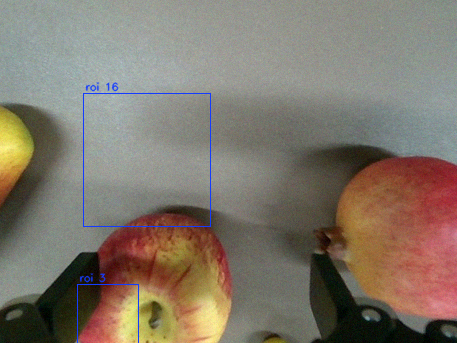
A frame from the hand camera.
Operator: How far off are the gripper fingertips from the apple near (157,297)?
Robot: 2 cm.
